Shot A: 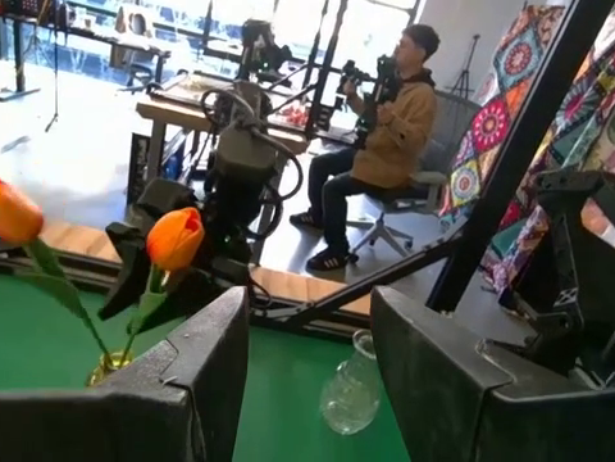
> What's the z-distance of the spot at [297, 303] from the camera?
0.74 m
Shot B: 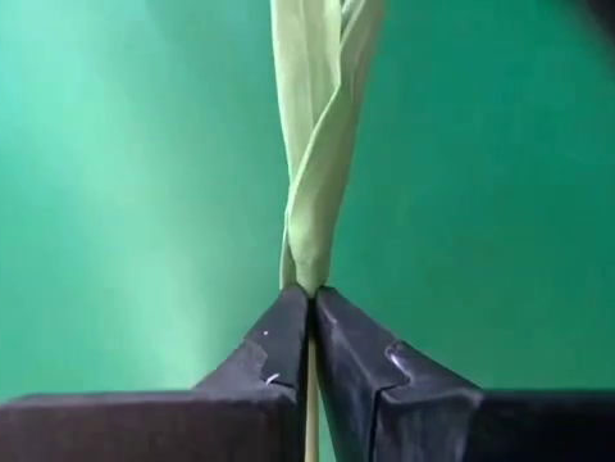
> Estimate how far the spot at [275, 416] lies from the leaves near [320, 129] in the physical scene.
0.08 m
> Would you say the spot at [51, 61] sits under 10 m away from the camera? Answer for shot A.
yes
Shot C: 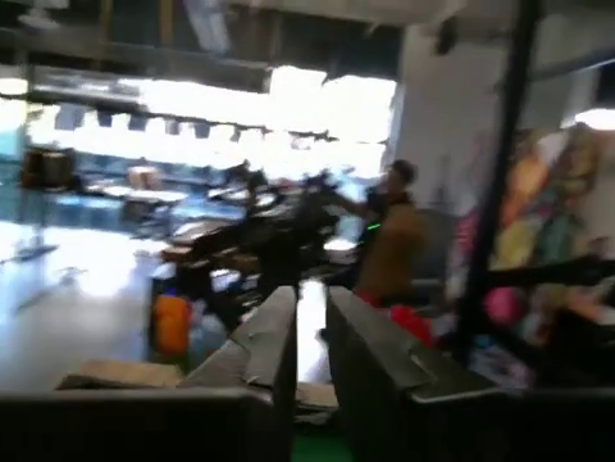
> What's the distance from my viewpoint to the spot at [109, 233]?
4.23 m
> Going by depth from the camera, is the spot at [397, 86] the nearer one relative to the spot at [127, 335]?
no
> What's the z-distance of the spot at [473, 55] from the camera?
4.47 m
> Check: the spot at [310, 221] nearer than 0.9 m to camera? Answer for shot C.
yes
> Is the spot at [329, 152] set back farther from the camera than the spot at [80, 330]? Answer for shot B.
no
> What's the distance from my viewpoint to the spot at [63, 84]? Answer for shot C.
4.07 m
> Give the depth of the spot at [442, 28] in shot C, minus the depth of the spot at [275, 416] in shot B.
4.39 m
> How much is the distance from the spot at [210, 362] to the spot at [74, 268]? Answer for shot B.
0.08 m
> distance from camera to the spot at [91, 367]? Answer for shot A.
0.51 m
